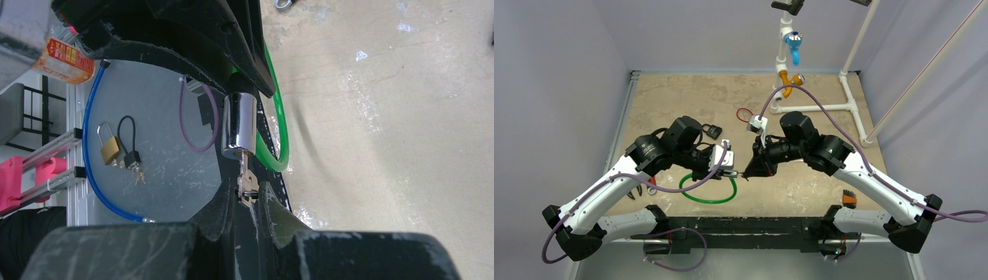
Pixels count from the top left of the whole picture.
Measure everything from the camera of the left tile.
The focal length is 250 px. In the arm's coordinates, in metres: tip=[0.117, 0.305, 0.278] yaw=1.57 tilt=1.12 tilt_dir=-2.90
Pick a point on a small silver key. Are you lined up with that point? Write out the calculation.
Small silver key: pixel (247, 184)
Where the gripper would land if lowered straight down: (328, 199)
Offset right in the picture ≈ 0.007 m, after correcting for the viewing angle (in raw pixels, the point is left of the landing spot)
Offset up in the picture ≈ 0.001 m
Picture right, in the arm's axes = (cos(yaw), sin(yaw)) = (cos(1.57), sin(1.57)) = (0.001, 1.000)
Picture up, in the arm's axes = (-sin(yaw), cos(yaw)) = (-1.000, 0.001)
Move = offset right × picture right + offset up × picture up = 0.007 × (0.001, 1.000) + 0.001 × (-1.000, 0.001) = (-0.001, 0.007) m
Goal = tip + move = (0.117, 0.305) + (-0.001, 0.007) = (0.116, 0.312) m
Length of the move = √((-0.001)² + 0.007²) = 0.007 m
Lined up (within 0.02 m)? 0.007 < 0.02, so yes
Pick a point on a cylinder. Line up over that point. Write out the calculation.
Cylinder: pixel (238, 128)
Where the gripper would land if lowered straight down: (328, 199)
Offset right in the picture ≈ -0.005 m
Offset up in the picture ≈ 0.036 m
Picture right, in the arm's axes = (cos(yaw), sin(yaw)) = (cos(1.57), sin(1.57)) = (0.001, 1.000)
Picture up, in the arm's axes = (-sin(yaw), cos(yaw)) = (-1.000, 0.001)
Move = offset right × picture right + offset up × picture up = -0.005 × (0.001, 1.000) + 0.036 × (-1.000, 0.001) = (-0.036, -0.005) m
Goal = tip + move = (0.117, 0.305) + (-0.036, -0.005) = (0.081, 0.300) m
Length of the move = √((-0.036)² + (-0.005)²) = 0.036 m
Already lined up (within 0.02 m)? 0.036 ≥ 0.02, so no
